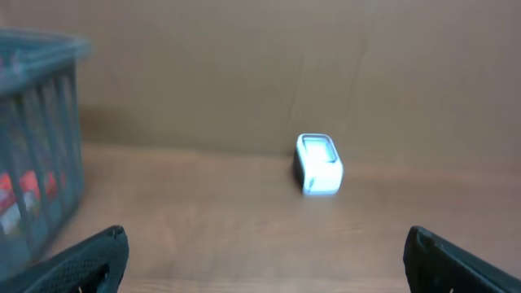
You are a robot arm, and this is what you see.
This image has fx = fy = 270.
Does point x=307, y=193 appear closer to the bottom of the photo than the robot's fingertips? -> no
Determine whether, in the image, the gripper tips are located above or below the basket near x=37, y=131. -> below
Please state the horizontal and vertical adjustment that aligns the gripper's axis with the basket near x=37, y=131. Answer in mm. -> left by 271, then down by 50
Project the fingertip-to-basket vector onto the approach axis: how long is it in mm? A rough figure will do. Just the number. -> 221
